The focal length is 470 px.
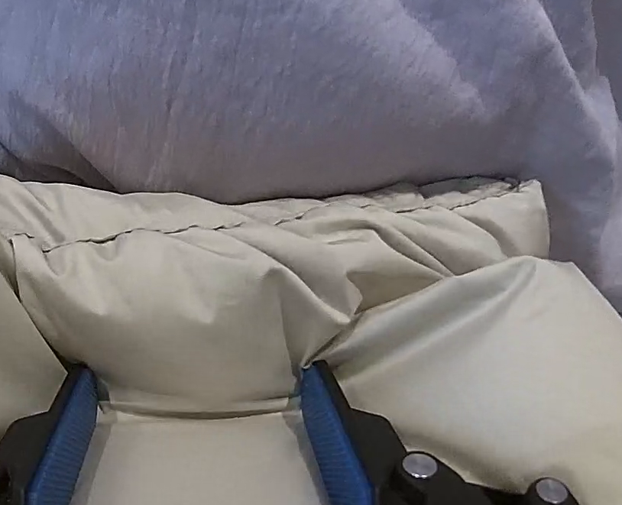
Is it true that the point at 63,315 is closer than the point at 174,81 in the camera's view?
Yes

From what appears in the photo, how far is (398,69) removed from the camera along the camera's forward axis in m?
0.107

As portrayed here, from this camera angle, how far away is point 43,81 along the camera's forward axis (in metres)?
0.113

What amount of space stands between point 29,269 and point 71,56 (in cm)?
6.1

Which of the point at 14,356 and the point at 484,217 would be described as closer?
the point at 14,356

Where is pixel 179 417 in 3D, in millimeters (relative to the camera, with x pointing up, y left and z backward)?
(-38, 29, -100)

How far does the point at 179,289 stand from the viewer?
0.290ft

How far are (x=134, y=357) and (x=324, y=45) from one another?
82 millimetres

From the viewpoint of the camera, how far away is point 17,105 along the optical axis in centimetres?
12.1

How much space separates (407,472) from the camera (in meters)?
0.070

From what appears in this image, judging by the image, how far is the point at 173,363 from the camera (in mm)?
93

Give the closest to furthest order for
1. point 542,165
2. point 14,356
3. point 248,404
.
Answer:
1. point 14,356
2. point 248,404
3. point 542,165

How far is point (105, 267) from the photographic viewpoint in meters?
0.089

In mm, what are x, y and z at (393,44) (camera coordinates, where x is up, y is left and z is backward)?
(48, -22, -103)

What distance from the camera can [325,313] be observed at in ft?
0.324

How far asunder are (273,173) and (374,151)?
0.028 metres

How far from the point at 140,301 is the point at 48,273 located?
21 millimetres

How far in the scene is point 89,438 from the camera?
8.7 cm

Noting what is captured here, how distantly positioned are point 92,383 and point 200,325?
31 millimetres

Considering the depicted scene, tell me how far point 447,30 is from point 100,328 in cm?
10.5

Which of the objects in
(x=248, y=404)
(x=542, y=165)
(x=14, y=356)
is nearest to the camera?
(x=14, y=356)

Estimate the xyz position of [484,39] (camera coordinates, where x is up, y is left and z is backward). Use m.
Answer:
(0.052, -0.046, -0.106)
